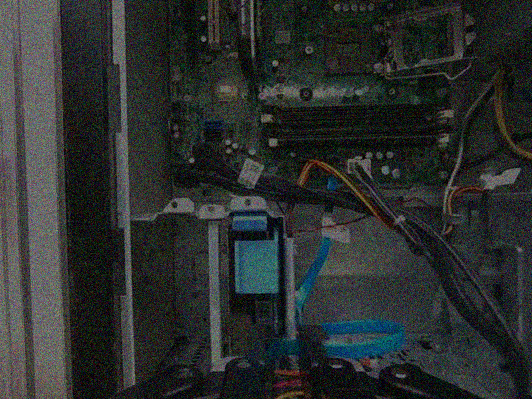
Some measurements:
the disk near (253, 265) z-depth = 172 millimeters
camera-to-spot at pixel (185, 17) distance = 311 millimeters
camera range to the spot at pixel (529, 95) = 316 millimeters
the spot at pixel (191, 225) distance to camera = 326 millimeters
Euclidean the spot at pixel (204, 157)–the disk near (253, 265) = 121 millimeters
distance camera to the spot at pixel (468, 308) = 205 millimeters
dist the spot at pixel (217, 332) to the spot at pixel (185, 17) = 269 millimeters
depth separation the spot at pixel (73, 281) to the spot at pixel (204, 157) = 110 millimeters
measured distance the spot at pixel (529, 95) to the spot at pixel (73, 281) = 383 millimeters
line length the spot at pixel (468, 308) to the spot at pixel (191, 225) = 226 millimeters
